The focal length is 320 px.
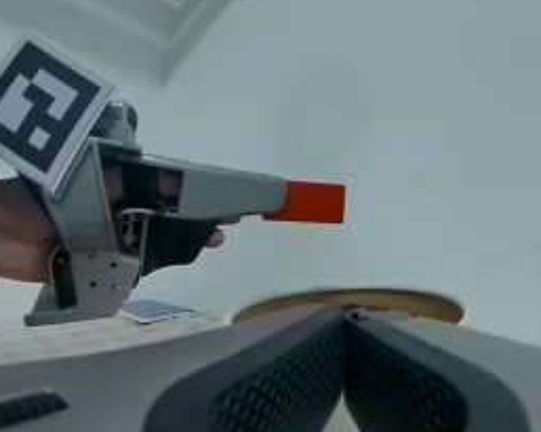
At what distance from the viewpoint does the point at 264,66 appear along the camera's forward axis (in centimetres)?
76.5

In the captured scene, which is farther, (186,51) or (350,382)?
(186,51)

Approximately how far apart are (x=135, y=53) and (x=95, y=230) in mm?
1030

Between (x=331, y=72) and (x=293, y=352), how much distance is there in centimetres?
67.4

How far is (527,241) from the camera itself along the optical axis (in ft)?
1.39

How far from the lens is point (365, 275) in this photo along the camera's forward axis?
599mm

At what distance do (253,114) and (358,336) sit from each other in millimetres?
741

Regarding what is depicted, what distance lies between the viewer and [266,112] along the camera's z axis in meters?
0.75

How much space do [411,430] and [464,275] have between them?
0.51 meters

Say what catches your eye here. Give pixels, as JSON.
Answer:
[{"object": "red block", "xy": [314, 203]}]

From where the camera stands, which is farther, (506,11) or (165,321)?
(165,321)

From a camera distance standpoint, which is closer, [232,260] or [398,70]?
[398,70]

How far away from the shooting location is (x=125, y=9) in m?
0.91

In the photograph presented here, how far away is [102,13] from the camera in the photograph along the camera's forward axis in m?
0.86

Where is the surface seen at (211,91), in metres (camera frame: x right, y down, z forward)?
(-0.180, -0.350, 0.879)

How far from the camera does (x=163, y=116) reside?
1020 millimetres

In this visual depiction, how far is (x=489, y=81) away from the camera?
446mm

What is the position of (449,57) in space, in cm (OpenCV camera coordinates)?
(33.6, -29.7, 48.9)
